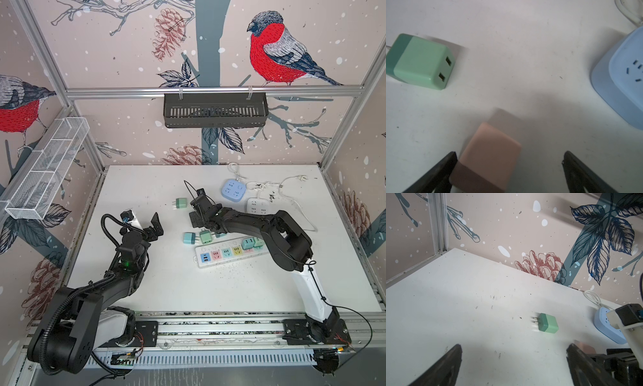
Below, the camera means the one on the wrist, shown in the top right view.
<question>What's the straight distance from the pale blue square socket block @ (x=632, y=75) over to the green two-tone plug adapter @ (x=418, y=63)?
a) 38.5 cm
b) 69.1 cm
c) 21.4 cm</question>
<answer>c</answer>
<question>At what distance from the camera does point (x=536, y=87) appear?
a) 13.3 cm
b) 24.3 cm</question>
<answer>a</answer>
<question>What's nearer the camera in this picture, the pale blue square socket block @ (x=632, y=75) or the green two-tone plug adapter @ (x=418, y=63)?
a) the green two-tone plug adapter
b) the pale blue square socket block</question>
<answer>a</answer>
